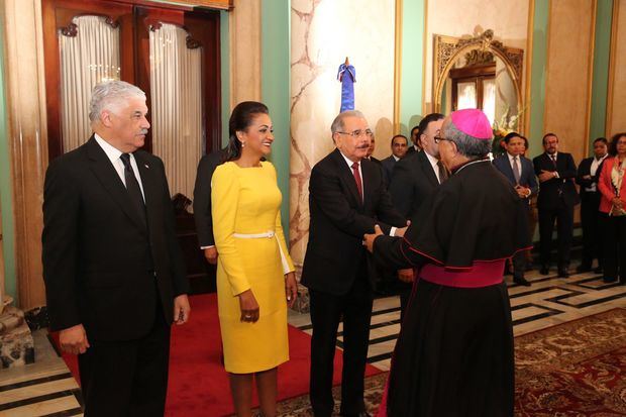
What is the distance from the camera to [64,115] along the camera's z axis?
17.8 ft

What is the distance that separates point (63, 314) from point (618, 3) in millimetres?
9605

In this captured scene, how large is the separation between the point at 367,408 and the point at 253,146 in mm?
1781

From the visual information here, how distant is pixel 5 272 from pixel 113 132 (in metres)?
3.41

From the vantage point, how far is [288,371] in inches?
165

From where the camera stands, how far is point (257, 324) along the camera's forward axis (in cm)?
286

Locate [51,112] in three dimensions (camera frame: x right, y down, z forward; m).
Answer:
(-2.36, -0.87, 5.33)

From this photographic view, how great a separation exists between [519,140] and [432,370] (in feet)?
17.1

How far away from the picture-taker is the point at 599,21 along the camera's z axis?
9234 millimetres

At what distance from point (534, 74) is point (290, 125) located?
4.25 m

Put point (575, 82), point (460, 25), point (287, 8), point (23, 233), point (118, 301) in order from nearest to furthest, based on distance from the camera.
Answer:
1. point (118, 301)
2. point (23, 233)
3. point (287, 8)
4. point (460, 25)
5. point (575, 82)

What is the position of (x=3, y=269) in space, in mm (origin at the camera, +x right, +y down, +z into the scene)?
(-2405, 471, 4578)

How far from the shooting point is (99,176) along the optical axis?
2252 millimetres

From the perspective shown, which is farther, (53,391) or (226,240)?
(53,391)

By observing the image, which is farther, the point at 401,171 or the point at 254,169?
the point at 401,171

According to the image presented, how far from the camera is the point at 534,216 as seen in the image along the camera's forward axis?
8242 millimetres

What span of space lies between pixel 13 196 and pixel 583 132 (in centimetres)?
795

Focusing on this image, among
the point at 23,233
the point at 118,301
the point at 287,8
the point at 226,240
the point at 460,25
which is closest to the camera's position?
the point at 118,301

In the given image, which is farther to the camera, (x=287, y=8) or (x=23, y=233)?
(x=287, y=8)

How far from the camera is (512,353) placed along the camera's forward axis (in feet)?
8.61

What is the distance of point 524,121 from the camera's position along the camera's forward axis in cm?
827

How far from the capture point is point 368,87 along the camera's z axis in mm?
6523

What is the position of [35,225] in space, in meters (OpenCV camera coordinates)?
(-2.39, 0.15, 5.07)
